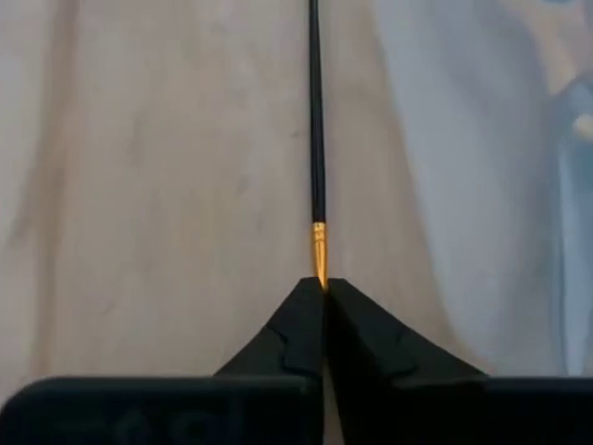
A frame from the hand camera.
- Tell me how far it is between the thin dark brush at [315, 124] and point [559, 183]. (in mm) Just the number.
= 70
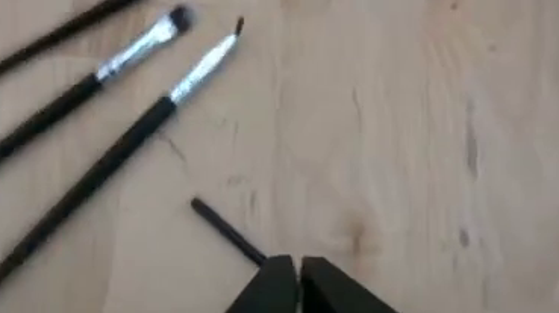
- Tell me how far it is between point [79, 144] and the thin dark brush at [223, 230]. (in mm) Just the number.
= 56
